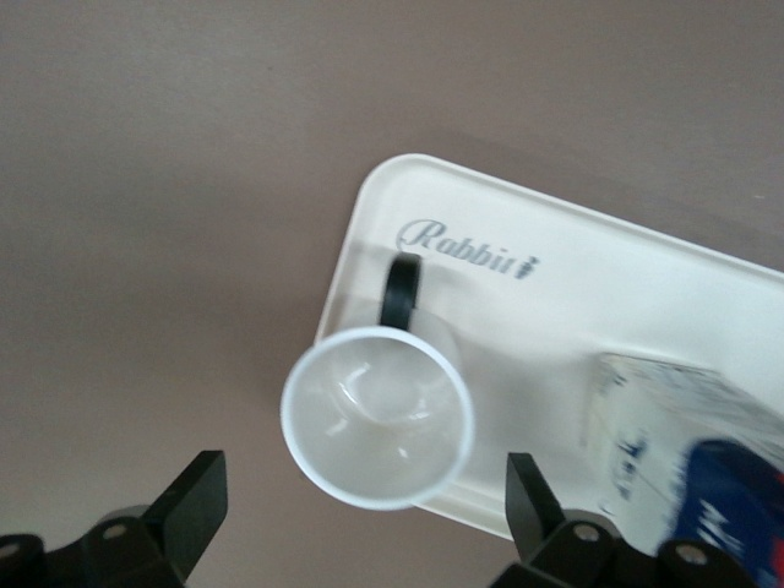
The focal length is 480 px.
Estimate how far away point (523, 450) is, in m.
0.318
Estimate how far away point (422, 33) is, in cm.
28.0
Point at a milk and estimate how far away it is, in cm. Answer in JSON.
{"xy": [685, 446], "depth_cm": 19.7}
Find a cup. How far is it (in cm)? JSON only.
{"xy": [375, 417], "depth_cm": 32.3}
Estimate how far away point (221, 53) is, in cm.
29.5
